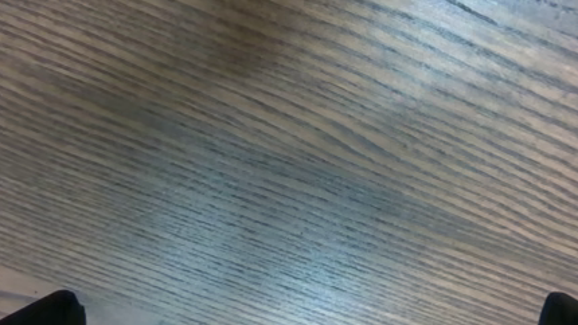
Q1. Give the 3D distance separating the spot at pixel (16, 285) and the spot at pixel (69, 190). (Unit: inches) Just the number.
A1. 2

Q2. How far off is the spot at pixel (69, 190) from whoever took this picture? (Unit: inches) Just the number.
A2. 7

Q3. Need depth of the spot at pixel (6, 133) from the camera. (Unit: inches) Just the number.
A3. 6

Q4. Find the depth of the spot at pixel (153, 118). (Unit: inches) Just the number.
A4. 6

